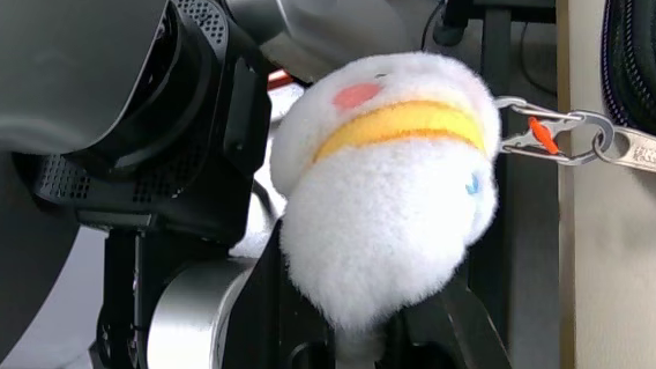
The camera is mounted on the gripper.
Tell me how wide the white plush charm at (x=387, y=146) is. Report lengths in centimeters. 3.1 cm
